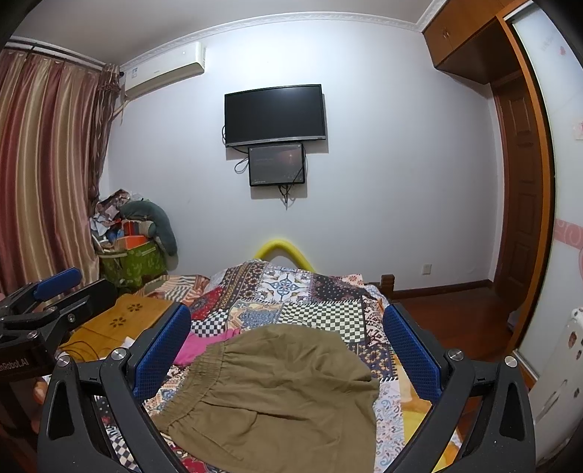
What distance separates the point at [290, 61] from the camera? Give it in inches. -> 56 in
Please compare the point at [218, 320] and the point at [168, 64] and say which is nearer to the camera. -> the point at [218, 320]
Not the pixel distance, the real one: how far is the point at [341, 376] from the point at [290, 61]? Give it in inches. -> 77 in
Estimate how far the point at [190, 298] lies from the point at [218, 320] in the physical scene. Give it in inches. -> 19 in
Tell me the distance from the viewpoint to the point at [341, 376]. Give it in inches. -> 16 in
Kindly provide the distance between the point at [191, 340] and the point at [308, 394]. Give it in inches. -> 16 in
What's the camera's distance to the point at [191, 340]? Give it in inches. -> 24 in
